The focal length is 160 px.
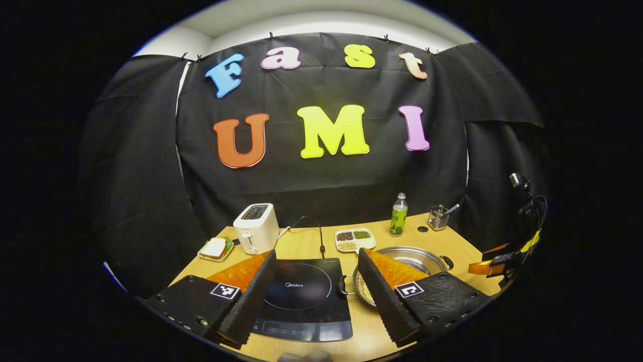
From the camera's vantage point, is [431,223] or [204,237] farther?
[204,237]

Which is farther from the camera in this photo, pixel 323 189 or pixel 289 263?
pixel 323 189

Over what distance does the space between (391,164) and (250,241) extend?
29.87 inches

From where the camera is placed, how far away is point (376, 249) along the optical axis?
0.50m

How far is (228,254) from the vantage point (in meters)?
0.50

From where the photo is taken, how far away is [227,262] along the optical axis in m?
0.45

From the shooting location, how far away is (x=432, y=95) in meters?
0.65

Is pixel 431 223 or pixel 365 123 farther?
pixel 365 123

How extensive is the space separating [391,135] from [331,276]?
2.491ft

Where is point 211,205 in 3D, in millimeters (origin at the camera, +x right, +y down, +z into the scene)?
(-617, 133, 748)

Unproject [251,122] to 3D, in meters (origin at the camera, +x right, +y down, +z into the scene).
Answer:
(-0.340, -0.345, 0.683)

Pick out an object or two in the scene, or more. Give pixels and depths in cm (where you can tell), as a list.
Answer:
- cable (323,249)
- cooktop (304,296): 29.1 cm
- sandwich (215,248): 47.1 cm
- pot (410,258): 36.9 cm

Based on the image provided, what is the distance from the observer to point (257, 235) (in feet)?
1.61

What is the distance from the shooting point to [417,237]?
0.51 metres

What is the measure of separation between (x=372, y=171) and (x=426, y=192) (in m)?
0.36

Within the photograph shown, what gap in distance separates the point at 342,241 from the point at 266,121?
2.263 feet

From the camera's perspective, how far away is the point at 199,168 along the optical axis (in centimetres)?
69.9

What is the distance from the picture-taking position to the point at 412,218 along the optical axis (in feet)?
2.17
